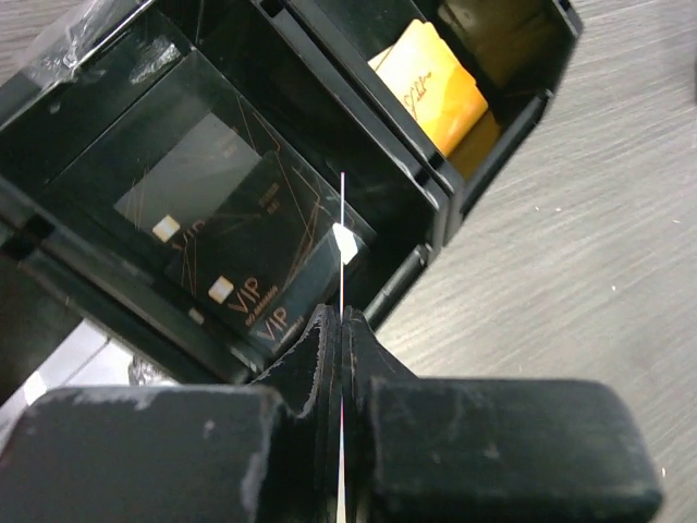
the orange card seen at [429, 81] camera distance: 261mm
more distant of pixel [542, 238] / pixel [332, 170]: pixel [542, 238]
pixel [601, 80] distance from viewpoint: 333mm
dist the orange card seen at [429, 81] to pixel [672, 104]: 254mm
